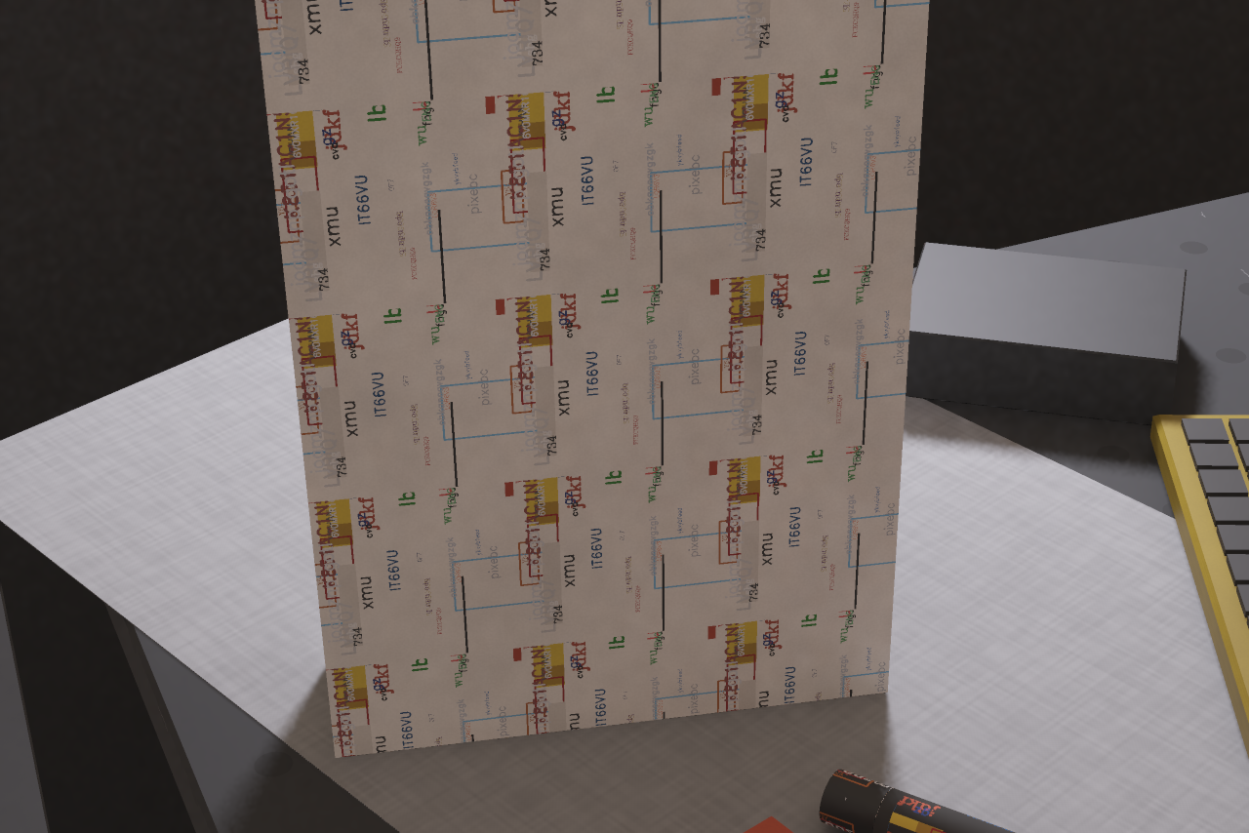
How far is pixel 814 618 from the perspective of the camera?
0.765 metres

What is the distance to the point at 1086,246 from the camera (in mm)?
1074

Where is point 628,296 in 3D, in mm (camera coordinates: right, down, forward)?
(1, -37, 687)

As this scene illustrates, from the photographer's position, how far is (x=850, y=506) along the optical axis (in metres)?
0.743

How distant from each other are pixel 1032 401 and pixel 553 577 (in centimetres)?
28.9

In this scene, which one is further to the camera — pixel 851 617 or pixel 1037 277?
pixel 1037 277

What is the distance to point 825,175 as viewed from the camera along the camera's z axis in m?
0.677

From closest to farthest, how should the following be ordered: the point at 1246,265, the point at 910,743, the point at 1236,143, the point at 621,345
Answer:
the point at 621,345
the point at 910,743
the point at 1246,265
the point at 1236,143

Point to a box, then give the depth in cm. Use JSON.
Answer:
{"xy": [1045, 333], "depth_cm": 93.8}

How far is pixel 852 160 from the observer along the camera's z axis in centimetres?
67.6

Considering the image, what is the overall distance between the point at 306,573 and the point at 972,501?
0.858 feet

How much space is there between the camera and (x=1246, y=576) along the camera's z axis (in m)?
0.815

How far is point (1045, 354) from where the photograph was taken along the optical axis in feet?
3.050

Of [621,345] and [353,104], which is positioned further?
[621,345]

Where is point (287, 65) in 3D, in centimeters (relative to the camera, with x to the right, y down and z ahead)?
(-9.4, -9.8, 63.1)

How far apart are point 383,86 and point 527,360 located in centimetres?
10.1

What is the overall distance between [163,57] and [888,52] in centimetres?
63.3

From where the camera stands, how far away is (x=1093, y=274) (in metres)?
0.981
